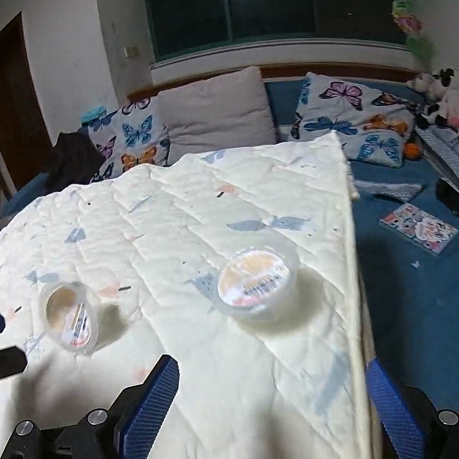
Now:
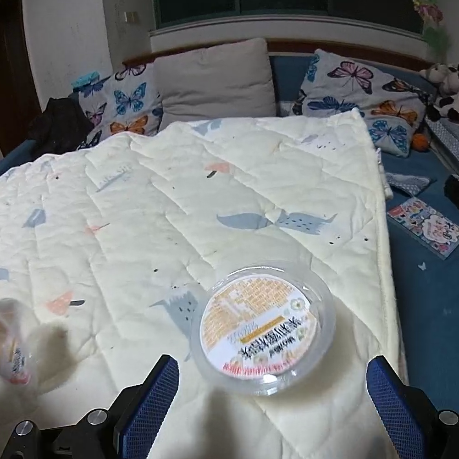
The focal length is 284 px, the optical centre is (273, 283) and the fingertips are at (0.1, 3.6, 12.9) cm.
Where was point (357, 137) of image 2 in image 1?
[333, 154]
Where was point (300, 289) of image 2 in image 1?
[281, 258]
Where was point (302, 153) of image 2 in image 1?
[290, 172]
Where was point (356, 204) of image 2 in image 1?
[329, 206]
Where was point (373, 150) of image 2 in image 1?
[344, 163]
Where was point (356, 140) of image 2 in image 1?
[332, 157]
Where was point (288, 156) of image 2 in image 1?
[279, 175]
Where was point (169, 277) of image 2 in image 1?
[194, 266]
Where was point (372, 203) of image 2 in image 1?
[341, 204]
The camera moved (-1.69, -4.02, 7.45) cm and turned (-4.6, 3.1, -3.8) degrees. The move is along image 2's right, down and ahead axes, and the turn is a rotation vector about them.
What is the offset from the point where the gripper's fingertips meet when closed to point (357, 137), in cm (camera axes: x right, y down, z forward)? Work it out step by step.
Match in image 1: (333, 154)
Lens distortion: too large to triangulate
Estimated depth ~ 27.9 cm
Right of the camera ~ 9.6 cm
Down from the camera ~ -16.6 cm
From the fingertips = (right, down, depth) - fingertips = (9.6, -16.6, 27.9) - (0.1, 3.6, 12.9) = (9.5, -20.2, 15.0) cm
Would the fingertips close on that exact spot? no
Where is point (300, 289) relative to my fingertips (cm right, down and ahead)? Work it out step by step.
Match in image 1: (281, 258)
Lens distortion: small
With the camera's turn undone = (281, 258) rotated by (4.6, -3.1, 3.8) degrees = (268, 235)
Parallax in y = 235 - 289 = -54 px
Pixels from centre = 235 - 283 = -48 px
Depth = (focal length * move down - pixels from centre * move ahead) / parallax = (284 * (-4.02) - (-48) * 7.45) / (-54) = (-1141.68 - (-357.6)) / (-54) = -784.08 / (-54) = 14.5 cm
Right of the camera = (x - centre x) * depth / focal length = (300 - 273) * 14.5 / 284 = 1.4 cm
Down from the camera = (y - centre y) * depth / focal length = (289 - 283) * 14.5 / 284 = 0.3 cm
From the fingertips = (right, down, depth) - fingertips = (1.4, 0.3, 14.5) - (0.1, 3.6, 12.9) = (1.3, -3.3, 1.6) cm
Would the fingertips close on that exact spot? no
